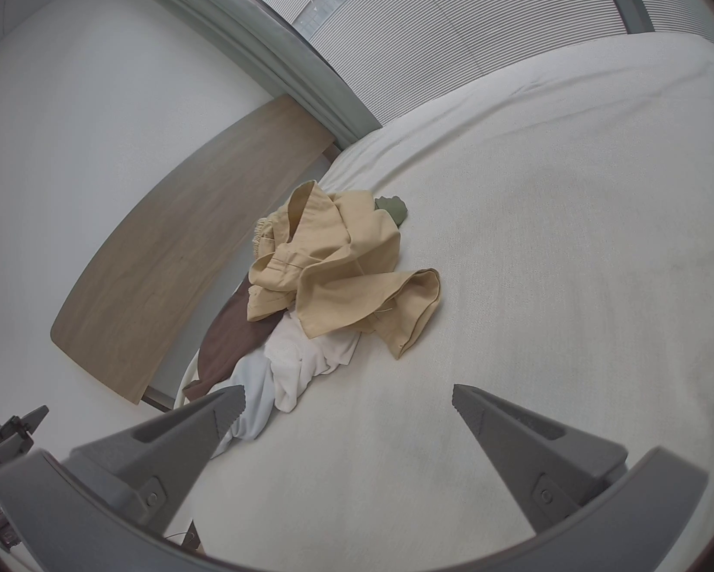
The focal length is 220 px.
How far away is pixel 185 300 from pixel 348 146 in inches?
42.53

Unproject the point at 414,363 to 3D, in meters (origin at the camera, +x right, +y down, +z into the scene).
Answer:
(0.050, 0.068, 0.189)

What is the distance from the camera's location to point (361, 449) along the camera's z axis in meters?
0.17

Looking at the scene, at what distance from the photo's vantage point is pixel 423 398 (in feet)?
0.54

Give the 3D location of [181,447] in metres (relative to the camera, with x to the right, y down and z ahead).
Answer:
(-0.050, 0.048, 0.046)

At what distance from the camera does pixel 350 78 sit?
34.42 inches

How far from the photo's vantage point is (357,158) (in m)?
0.79

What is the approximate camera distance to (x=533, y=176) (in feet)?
0.67

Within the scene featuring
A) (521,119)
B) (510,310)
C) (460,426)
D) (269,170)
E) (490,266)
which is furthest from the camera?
(269,170)

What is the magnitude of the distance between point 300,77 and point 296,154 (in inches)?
15.74

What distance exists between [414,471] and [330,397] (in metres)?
0.12

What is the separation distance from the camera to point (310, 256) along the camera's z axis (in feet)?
0.82

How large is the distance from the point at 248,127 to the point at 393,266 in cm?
101.3

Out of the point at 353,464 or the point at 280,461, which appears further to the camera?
the point at 280,461

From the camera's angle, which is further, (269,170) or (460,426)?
(269,170)

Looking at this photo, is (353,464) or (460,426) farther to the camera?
(353,464)

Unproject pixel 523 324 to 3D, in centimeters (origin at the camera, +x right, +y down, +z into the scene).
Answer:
(12.3, 2.9, 14.4)

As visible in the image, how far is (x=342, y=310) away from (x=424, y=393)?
0.10m

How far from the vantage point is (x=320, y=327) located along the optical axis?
0.21 m

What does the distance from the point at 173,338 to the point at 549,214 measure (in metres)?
0.94

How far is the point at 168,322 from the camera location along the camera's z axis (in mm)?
599

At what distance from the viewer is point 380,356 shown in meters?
0.22

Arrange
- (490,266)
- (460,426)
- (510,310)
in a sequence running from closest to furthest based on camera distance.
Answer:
(460,426)
(510,310)
(490,266)
